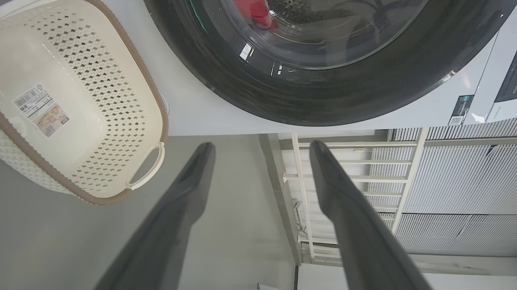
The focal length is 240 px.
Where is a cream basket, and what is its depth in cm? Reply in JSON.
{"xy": [57, 101], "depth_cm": 42.7}
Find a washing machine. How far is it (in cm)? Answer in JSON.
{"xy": [301, 35], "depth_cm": 43.1}
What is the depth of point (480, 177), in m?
1.629
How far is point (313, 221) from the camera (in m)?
2.217
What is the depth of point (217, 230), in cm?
104.0
